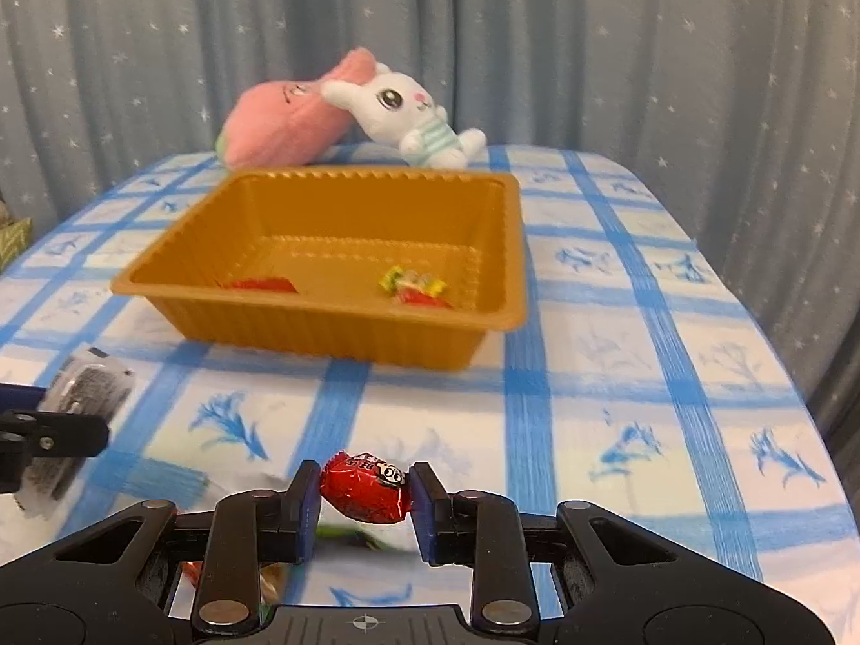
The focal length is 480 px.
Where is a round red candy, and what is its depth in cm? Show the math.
Location: (364, 486)
Edges: (352, 518), (380, 459)
Apparent size = sqrt((380 - 352)^2 + (518 - 459)^2) = 65 px
Real size: about 1.9 cm
Distance from the camera = focal length * real size / apparent size = 480 * 1.9 / 65 = 14.0 cm
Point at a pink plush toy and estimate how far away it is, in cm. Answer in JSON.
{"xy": [281, 122], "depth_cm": 53.0}
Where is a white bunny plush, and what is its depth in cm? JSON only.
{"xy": [392, 108], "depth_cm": 48.2}
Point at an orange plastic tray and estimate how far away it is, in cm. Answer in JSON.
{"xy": [328, 230], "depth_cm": 43.9}
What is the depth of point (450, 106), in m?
0.700
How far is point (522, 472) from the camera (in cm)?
24.0
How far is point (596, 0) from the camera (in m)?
0.547
